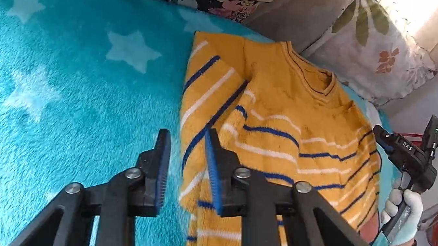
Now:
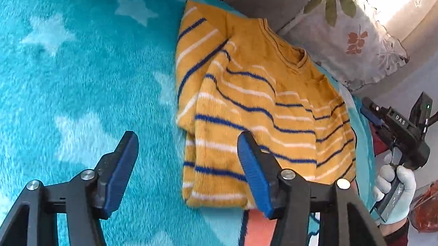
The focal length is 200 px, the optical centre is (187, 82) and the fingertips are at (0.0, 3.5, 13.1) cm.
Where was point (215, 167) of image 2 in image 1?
out of view
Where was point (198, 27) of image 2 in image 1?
[209, 70]
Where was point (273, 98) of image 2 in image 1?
[296, 157]
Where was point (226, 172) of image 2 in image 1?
out of view
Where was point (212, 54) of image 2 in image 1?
[225, 104]
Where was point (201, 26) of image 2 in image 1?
[213, 68]
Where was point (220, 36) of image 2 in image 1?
[236, 76]
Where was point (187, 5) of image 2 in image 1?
[196, 38]
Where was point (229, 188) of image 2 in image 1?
out of view
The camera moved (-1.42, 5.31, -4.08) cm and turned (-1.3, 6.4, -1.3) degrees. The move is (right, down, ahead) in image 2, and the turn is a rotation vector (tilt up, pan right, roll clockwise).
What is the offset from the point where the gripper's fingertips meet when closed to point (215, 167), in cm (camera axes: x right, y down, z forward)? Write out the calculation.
Same point in image 1: out of view, so can't triangulate
Depth ≈ 14.6 cm
Right of the camera ≈ 2.2 cm
Down from the camera ≈ 6.8 cm
Offset = (right, down, depth) - fingertips = (2.2, 6.8, 14.6) - (0.0, 3.5, 13.1) = (2.2, 3.3, 1.5) cm
Between the fingers? no
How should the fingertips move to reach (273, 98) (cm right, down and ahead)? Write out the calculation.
Same point in image 1: (296, 157)
Lens distortion: too large to triangulate
Depth ≈ 22.0 cm
Right of the camera ≈ 10.1 cm
Down from the camera ≈ 2.0 cm
Offset = (right, down, depth) - fingertips = (10.1, 2.0, 22.0) - (0.0, 3.5, 13.1) = (10.1, -1.5, 8.9) cm
Between the fingers? no
